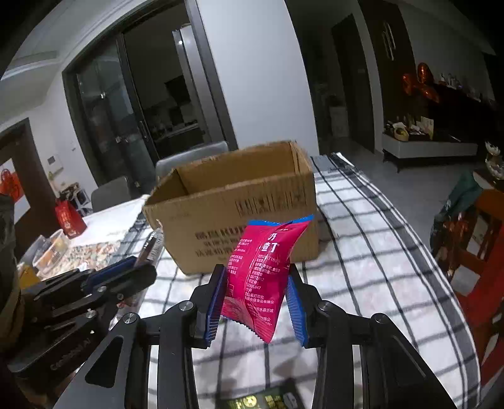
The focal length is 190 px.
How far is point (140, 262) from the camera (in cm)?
12.6
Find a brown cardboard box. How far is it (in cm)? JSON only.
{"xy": [203, 205], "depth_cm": 22.6}
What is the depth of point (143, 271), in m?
0.122
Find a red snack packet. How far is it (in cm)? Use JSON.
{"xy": [258, 266], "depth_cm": 9.8}
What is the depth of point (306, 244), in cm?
26.4
